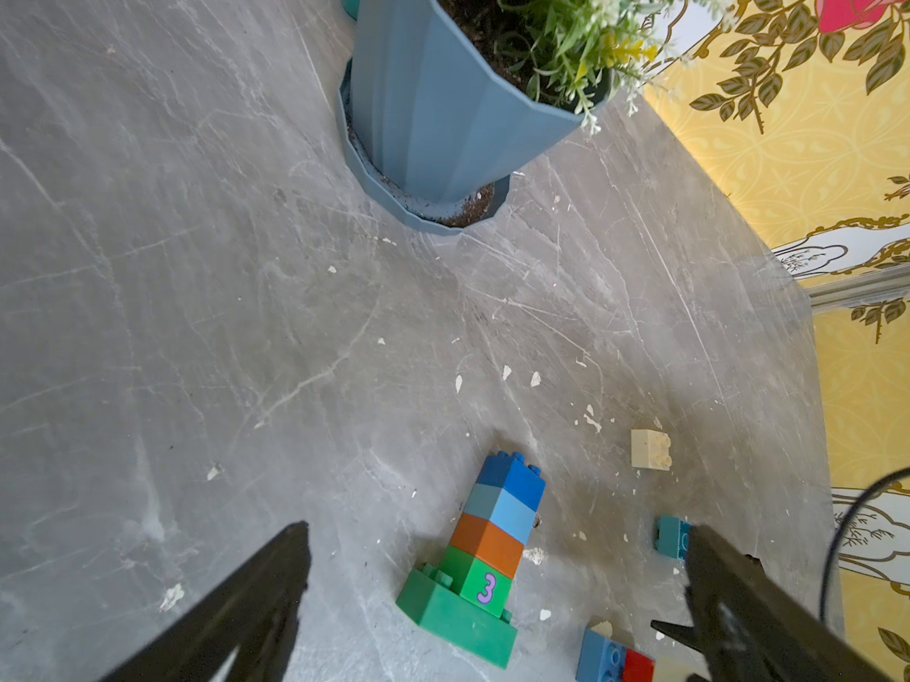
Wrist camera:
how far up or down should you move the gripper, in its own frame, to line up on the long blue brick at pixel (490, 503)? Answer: down by 4.1 inches
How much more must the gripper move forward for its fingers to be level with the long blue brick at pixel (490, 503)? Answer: 4.0 inches
